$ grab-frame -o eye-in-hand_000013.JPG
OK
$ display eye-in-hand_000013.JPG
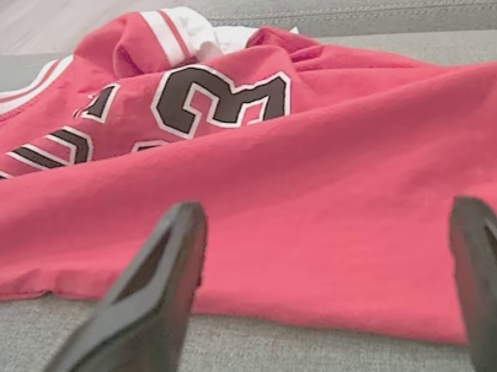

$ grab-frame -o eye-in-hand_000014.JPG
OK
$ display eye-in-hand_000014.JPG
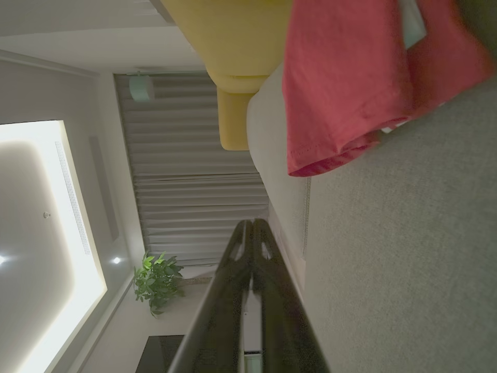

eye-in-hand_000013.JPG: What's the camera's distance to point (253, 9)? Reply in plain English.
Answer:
The camera sees point (253, 9) at a depth of 60.5 centimetres.
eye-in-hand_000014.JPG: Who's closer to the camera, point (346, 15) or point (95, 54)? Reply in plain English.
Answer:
Looking at point (346, 15) and point (95, 54), the camera sits closer to point (346, 15).
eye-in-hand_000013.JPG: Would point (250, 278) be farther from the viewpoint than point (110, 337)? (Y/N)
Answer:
Y
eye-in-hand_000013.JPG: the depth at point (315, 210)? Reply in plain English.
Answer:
From where the picture was taken, point (315, 210) is about 25.9 centimetres away.
